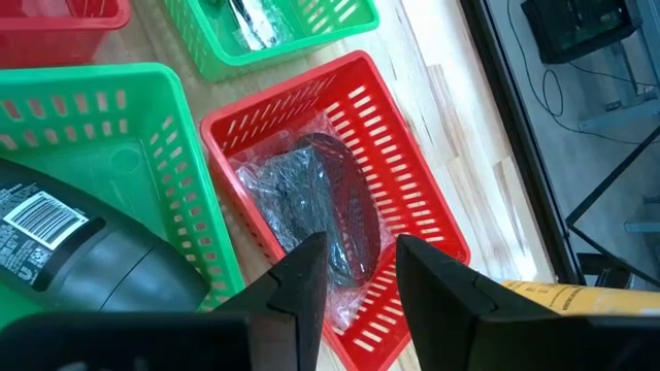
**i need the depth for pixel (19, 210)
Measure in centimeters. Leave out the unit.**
12.5

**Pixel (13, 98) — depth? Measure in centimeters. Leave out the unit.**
11.7

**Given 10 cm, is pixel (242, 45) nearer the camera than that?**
no

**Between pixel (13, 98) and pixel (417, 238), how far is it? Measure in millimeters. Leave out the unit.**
147

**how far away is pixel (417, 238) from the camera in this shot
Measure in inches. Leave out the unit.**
4.0

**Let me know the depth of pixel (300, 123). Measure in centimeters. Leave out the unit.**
22.5

